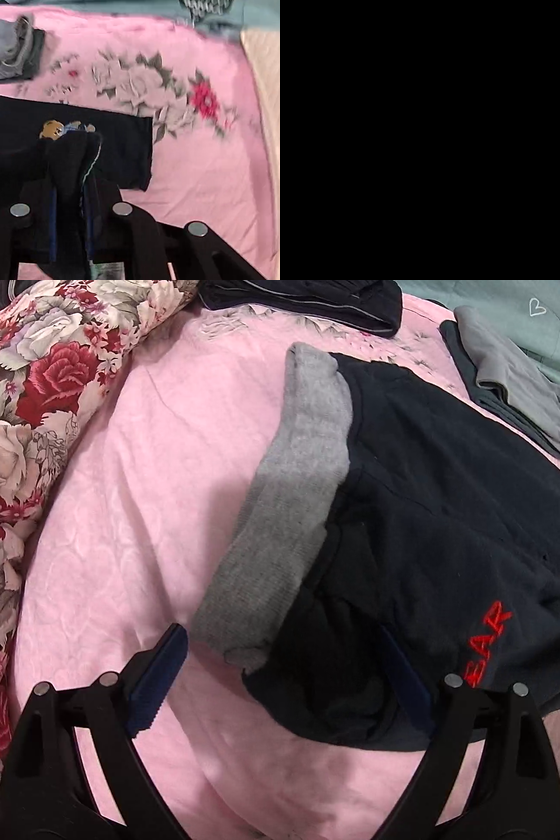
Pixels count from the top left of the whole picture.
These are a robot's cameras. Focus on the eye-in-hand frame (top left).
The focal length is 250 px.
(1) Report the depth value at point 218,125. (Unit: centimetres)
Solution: 42.9 cm
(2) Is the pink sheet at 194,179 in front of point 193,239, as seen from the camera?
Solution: No
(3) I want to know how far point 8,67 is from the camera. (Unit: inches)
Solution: 15.2 in
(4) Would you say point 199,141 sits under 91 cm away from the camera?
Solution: Yes
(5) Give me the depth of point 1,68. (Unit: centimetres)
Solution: 38.5 cm
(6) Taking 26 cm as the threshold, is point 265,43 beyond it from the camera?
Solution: Yes
